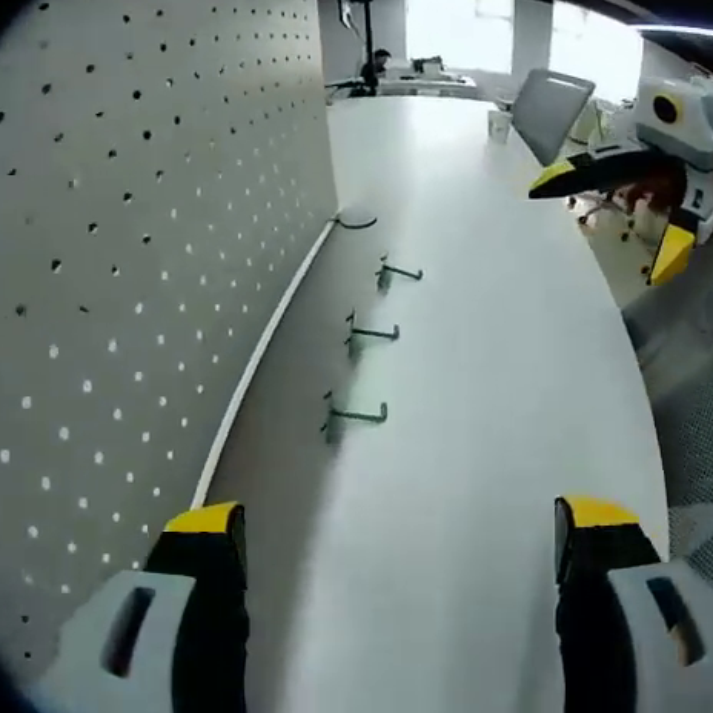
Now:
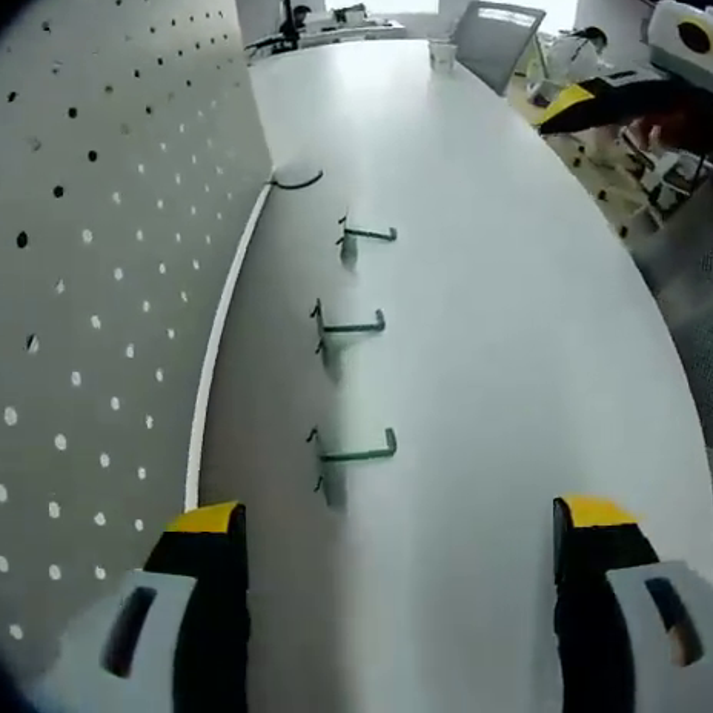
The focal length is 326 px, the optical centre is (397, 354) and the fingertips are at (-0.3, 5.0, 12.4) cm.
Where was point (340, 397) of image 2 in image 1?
[354, 376]
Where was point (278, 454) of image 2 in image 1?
[300, 404]
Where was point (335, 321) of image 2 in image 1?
[362, 327]
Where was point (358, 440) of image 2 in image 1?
[361, 406]
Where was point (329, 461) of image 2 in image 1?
[336, 415]
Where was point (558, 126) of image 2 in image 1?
[543, 193]
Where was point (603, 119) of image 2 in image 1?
[581, 187]
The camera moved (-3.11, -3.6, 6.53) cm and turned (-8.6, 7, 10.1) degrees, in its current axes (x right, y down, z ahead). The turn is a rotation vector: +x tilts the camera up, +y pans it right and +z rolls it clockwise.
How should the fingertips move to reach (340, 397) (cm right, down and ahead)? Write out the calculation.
Same point in image 1: (354, 376)
Lens distortion: small
With the camera's turn undone = (354, 376) rotated by (8.6, -7, -10.1) degrees = (313, 338)
Parallax in y = 338 - 397 = -59 px
Pixels from centre = 338 - 354 = -16 px
Depth = (focal length · move down - pixels from centre · move ahead) / parallax = (326 · (-3.6) - (-16) · 6.53) / (-59) = (-1173.6 - (-104.48)) / (-59) = -1069.12 / (-59) = 18.1 cm
Right of the camera = (x - centre x) · depth / focal length = (340 - 397) · 18.1 / 326 = -3.2 cm
Down from the camera = (y - centre y) · depth / focal length = (397 - 354) · 18.1 / 326 = 2.4 cm
From the fingertips = (right, down, depth) - fingertips = (-3.2, 2.4, 18.1) - (-0.3, 5.0, 12.4) = (-2.9, -2.6, 5.7) cm
If I closed now, would that point be between the fingertips? no
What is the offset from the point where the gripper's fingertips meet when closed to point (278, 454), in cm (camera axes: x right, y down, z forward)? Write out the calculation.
Same point in image 1: (300, 404)
Lens distortion: small
With the camera's turn undone = (300, 404) rotated by (8.6, -7, -10.1) degrees = (263, 376)
Parallax in y = 376 - 454 = -78 px
Pixels from centre = 376 - 354 = 22 px
Depth = (focal length · move down - pixels from centre · move ahead) / parallax = (326 · (-3.6) - 22 · 6.53) / (-78) = (-1173.6 - 143.66) / (-78) = -1317.26 / (-78) = 16.9 cm
Right of the camera ≈ -6.7 cm
Down from the camera ≈ 5.6 cm
From the fingertips = (right, down, depth) - fingertips = (-6.7, 5.6, 16.9) - (-0.3, 5.0, 12.4) = (-6.4, 0.6, 4.5) cm
If I closed now, would that point be between the fingertips? no
